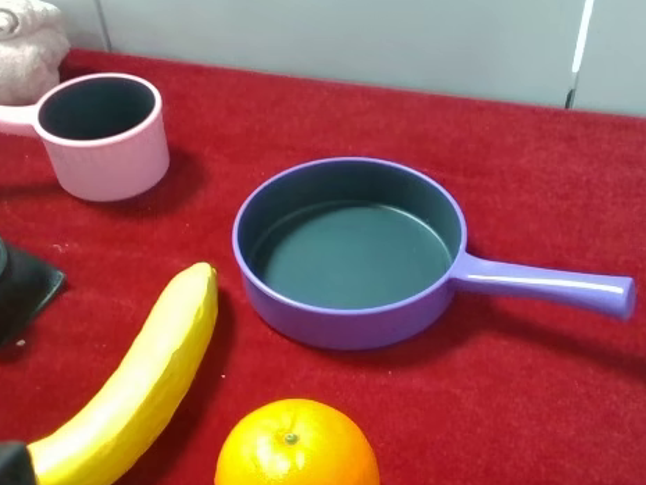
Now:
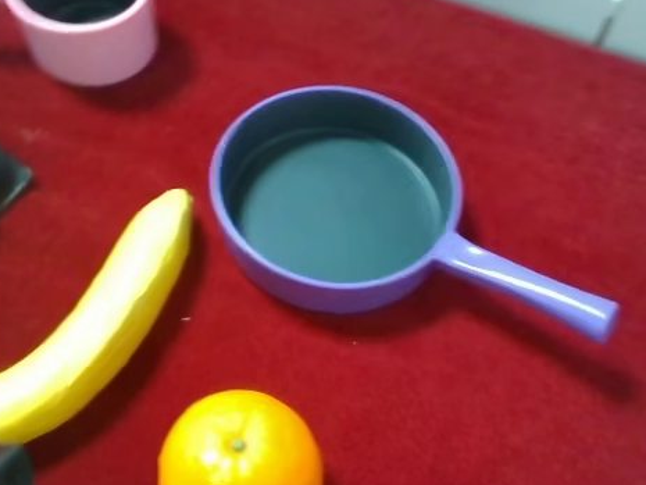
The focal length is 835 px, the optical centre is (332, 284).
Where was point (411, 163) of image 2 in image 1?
[415, 218]
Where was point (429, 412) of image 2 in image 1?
[475, 421]
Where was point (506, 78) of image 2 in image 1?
[488, 142]
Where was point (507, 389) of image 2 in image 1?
[547, 391]
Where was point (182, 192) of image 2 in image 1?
[206, 265]
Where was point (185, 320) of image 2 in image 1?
[222, 377]
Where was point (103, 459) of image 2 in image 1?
out of view
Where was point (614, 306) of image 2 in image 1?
[630, 281]
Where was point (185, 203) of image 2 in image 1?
[210, 272]
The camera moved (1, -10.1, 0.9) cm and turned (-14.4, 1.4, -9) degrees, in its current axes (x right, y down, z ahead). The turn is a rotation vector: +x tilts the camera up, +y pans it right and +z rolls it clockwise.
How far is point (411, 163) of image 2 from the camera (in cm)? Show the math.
Same point in image 1: (415, 218)
Lens distortion: small
With the camera's turn undone = (415, 218) rotated by (14.4, -1.4, 9) degrees = (425, 12)
Parallax in y = 12 − 163 = -151 px
Pixels from centre = 12 − 284 = -272 px
Depth = (focal length × move down − pixels from centre × move ahead) / parallax = (835 × (-10.1) − (-272) × 0.9) / (-151) = (-8433.5 − (-244.8)) / (-151) = -8188.7 / (-151) = 54.2 cm
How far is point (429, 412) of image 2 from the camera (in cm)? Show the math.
Same point in image 1: (475, 421)
Lens distortion: small
With the camera's turn undone = (475, 421) rotated by (14.4, -1.4, 9) degrees = (446, 229)
Parallax in y = 229 − 412 = -183 px
Pixels from centre = 229 − 284 = -55 px
Depth = (focal length × move down − pixels from centre × move ahead) / parallax = (835 × (-10.1) − (-55) × 0.9) / (-183) = (-8433.5 − (-49.5)) / (-183) = -8384 / (-183) = 45.8 cm
